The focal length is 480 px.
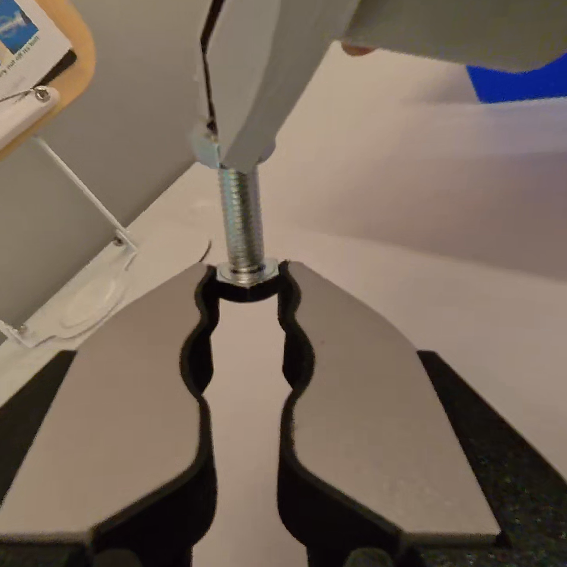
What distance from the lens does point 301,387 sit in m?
0.09

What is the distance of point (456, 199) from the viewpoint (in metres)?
0.30

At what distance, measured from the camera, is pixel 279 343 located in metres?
0.28

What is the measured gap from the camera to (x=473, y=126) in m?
0.35

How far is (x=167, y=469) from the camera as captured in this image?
0.225ft

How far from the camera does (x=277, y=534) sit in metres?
0.19

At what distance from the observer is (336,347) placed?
98 mm
